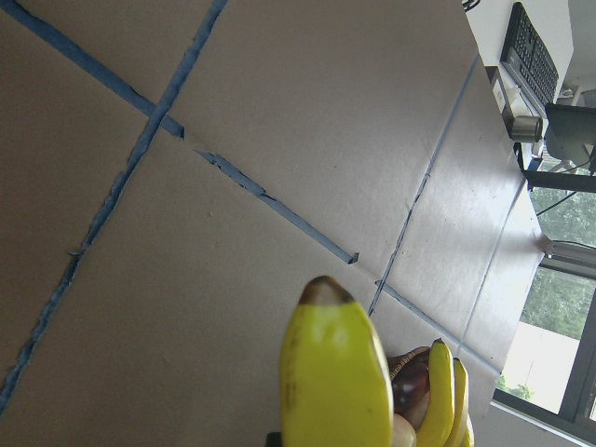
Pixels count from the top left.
Find the real distance, not the image one, between the point at (x=105, y=338) and the point at (x=150, y=58).
=> 8.0 inches
Is the point at (x=227, y=330) more in the foreground than the point at (x=470, y=42)? Yes or no?
=> yes
At what distance from the camera does the point at (x=532, y=134) appear?
=> 36.7 inches
Work out how far the point at (x=105, y=338) is from the camera's viewpoint.
=> 12.4 inches
Is the point at (x=150, y=58) located more distant from the camera compared to the point at (x=328, y=345)? Yes or no?
=> yes
I want to know how far the point at (x=519, y=264) is from the camera.
=> 43.1 inches
distance from the point at (x=519, y=264) to the point at (x=328, y=345)?
=> 41.2 inches
